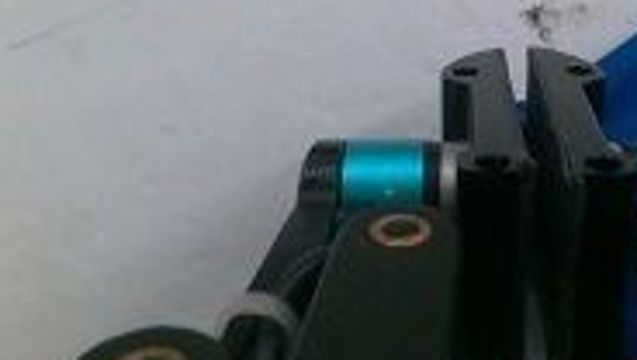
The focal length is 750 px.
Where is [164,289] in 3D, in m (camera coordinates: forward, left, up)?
(0.113, 0.021, -0.015)

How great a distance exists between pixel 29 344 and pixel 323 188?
49mm

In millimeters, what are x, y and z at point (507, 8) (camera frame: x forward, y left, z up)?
(135, -35, 32)

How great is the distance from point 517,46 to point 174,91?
0.195ft

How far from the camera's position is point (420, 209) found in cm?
7.8

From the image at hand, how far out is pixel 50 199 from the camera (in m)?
0.119

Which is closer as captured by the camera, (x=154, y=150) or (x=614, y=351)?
(x=614, y=351)

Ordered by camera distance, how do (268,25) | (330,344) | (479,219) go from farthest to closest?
1. (268,25)
2. (479,219)
3. (330,344)

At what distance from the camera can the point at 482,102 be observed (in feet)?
0.307

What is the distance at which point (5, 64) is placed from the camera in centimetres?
12.9

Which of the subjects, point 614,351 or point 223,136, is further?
point 223,136

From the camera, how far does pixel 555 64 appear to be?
0.100m

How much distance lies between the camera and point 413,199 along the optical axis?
0.087m

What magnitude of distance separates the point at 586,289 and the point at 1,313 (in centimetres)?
7.8

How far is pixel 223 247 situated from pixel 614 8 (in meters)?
0.084

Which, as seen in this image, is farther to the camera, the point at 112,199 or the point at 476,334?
the point at 112,199

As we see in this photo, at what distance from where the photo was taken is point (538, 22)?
0.134m

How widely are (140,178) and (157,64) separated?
0.021 metres

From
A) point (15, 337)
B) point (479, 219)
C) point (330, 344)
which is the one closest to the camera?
point (330, 344)

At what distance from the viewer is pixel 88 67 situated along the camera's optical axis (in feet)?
0.423

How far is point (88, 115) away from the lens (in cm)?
12.5

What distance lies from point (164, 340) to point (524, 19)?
0.095m

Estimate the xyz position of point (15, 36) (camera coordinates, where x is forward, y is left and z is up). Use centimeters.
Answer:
(13.1, 4.9, 2.4)
